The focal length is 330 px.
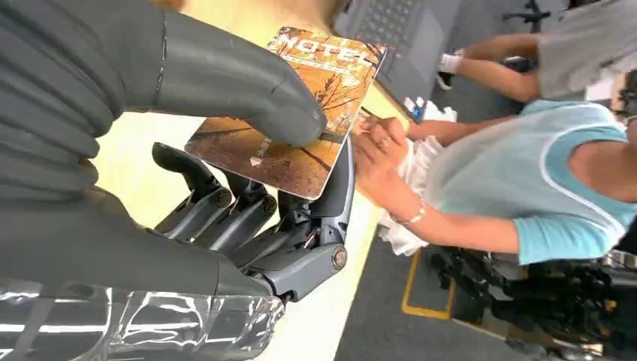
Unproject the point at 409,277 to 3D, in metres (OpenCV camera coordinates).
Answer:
(0.557, 0.585, 1.997)

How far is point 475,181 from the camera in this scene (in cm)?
78.0

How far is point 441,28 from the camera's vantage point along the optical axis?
2.064 ft

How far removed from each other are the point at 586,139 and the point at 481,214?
26.2 centimetres

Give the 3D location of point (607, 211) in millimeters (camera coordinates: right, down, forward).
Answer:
(564, 57, 630)

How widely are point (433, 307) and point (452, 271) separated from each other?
27.4cm

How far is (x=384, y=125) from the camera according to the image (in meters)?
0.416

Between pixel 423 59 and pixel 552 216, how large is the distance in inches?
16.28

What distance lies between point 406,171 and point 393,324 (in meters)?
1.369

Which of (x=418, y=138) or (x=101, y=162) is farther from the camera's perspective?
(x=418, y=138)

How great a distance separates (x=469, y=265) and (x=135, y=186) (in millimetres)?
2381

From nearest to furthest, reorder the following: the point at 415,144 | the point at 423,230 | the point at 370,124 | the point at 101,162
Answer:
the point at 101,162, the point at 370,124, the point at 423,230, the point at 415,144

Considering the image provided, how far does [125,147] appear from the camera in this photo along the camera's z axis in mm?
295

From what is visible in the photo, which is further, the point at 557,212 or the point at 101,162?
the point at 557,212

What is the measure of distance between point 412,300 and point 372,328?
36.8 centimetres

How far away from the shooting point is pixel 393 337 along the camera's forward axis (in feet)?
6.259

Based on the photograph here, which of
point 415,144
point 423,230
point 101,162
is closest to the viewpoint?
point 101,162

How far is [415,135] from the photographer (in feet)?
3.026

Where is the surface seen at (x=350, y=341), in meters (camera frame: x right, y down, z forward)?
(0.161, 0.817, 1.671)

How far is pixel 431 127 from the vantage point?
925 mm

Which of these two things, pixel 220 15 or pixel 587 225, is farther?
pixel 587 225

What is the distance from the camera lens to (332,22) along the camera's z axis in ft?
1.478

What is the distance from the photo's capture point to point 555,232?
632 millimetres
